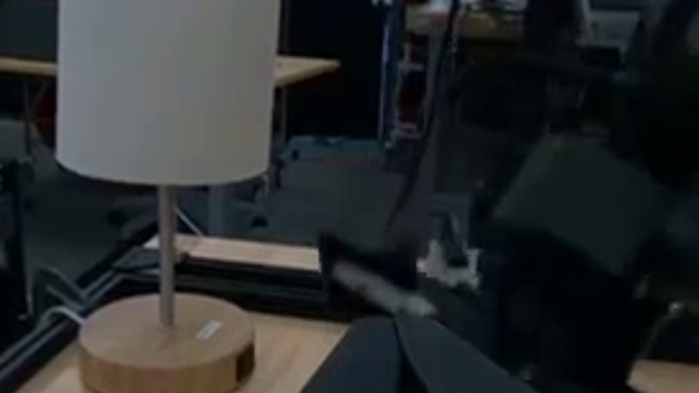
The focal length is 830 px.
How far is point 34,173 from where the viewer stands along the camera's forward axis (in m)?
3.71

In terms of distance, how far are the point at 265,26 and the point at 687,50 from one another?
369 mm

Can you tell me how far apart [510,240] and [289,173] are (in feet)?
11.90

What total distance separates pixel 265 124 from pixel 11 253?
2.12 metres

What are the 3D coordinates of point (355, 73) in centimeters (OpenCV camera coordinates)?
(2.4, -56.9, 386.9)

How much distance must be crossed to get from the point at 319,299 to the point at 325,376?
691 millimetres

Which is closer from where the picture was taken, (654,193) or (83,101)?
(654,193)

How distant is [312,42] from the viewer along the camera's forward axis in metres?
3.85

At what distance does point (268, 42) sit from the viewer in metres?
0.59

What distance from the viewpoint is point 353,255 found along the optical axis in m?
0.32

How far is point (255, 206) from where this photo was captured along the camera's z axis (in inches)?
138.61

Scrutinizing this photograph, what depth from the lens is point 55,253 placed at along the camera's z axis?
9.625 ft

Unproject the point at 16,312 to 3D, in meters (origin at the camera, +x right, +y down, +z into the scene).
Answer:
(-1.028, 0.357, 2.509)

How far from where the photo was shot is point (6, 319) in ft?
8.06

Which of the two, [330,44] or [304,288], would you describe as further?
[330,44]

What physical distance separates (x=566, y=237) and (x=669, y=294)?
3.9cm

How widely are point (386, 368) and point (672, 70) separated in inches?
8.26

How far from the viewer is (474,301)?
293 millimetres

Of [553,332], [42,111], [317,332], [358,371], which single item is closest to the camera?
[358,371]

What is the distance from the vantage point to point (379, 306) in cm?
32.9

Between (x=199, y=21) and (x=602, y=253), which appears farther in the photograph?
(x=199, y=21)

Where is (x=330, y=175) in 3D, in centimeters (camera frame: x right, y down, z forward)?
(-9.5, -9.5, 388.1)

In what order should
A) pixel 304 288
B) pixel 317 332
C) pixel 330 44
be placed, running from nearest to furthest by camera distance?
1. pixel 317 332
2. pixel 304 288
3. pixel 330 44
